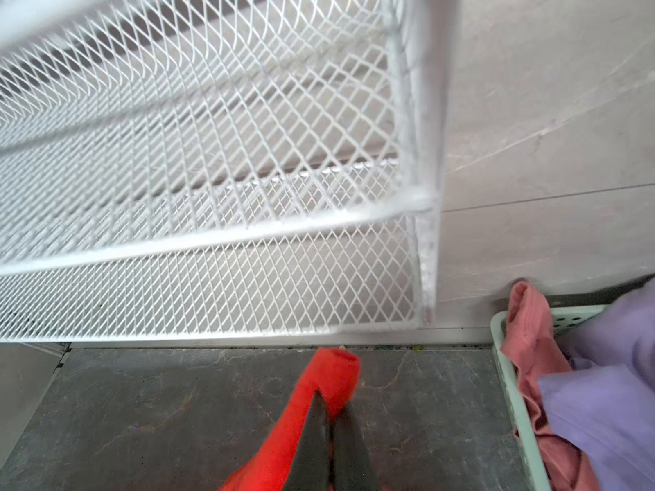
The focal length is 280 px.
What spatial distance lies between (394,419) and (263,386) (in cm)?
19.6

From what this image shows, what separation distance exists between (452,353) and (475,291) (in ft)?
0.325

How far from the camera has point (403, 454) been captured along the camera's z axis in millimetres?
325

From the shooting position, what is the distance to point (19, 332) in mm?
194

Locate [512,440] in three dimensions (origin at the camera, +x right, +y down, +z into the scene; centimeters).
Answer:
(20.9, 20.5, 30.4)

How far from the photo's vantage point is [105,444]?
1.456ft

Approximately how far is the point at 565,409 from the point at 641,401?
4.6 cm

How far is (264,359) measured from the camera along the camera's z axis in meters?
0.444

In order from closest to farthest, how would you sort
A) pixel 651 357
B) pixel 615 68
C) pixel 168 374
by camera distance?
1. pixel 615 68
2. pixel 651 357
3. pixel 168 374

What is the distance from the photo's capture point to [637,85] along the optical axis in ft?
0.481

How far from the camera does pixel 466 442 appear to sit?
0.315 meters

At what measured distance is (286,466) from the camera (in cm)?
8.0

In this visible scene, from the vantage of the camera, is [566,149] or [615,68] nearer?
[615,68]

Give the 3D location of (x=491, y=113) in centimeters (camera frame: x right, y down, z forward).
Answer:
(10.0, -7.5, 16.5)

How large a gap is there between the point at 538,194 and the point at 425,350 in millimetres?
249

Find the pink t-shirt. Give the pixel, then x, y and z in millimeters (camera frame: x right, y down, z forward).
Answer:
(527,340), at (191, 85, 257)

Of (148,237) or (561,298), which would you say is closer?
(148,237)

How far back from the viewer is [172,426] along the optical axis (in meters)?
0.428
